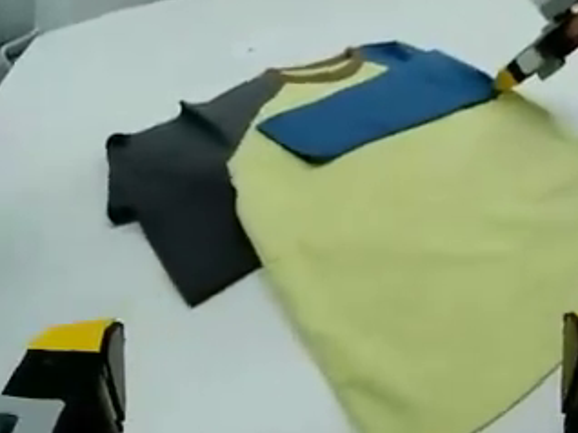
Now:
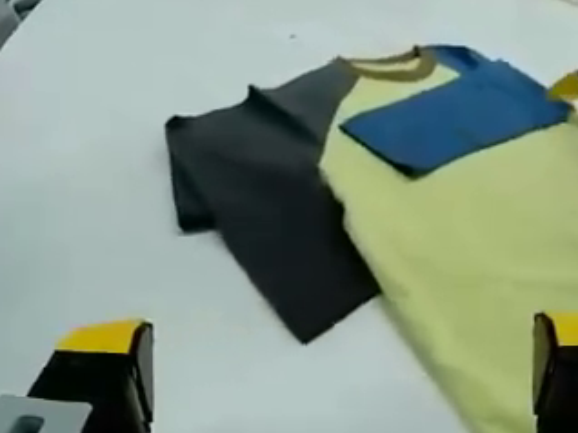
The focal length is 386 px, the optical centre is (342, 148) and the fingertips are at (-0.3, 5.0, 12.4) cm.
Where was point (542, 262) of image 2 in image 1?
[455, 237]
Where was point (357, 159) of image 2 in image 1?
[266, 154]
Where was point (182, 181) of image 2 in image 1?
[116, 192]
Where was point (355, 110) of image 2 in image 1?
[273, 112]
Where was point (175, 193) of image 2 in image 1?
[109, 204]
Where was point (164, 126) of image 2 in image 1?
[106, 144]
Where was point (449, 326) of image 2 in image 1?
[331, 297]
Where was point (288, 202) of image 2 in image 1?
[205, 202]
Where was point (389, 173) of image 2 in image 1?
[294, 164]
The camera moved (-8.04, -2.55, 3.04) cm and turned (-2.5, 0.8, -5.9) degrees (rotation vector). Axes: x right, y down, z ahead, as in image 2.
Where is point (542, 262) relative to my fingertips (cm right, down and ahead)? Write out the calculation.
Same point in image 1: (455, 237)
Lens distortion: too large to triangulate
Depth ≈ 24.1 cm
Right of the camera ≈ 14.3 cm
Down from the camera ≈ 8.1 cm
Offset = (right, down, depth) − fingertips = (14.3, 8.1, 24.1) − (-0.3, 5.0, 12.4) = (14.6, 3.1, 11.7) cm
Between the fingers? no
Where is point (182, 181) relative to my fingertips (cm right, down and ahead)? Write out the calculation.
Same point in image 1: (116, 192)
Lens distortion: too large to triangulate
Depth ≈ 26.4 cm
Right of the camera ≈ -11.7 cm
Down from the camera ≈ 2.3 cm
Offset = (right, down, depth) − fingertips = (-11.7, 2.3, 26.4) − (-0.3, 5.0, 12.4) = (-11.4, -2.7, 14.0) cm
Between the fingers? no
